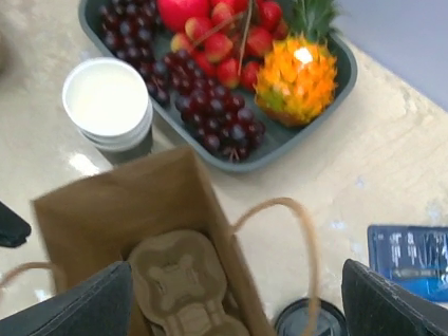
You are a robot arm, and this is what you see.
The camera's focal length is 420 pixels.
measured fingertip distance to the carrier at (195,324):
351 mm
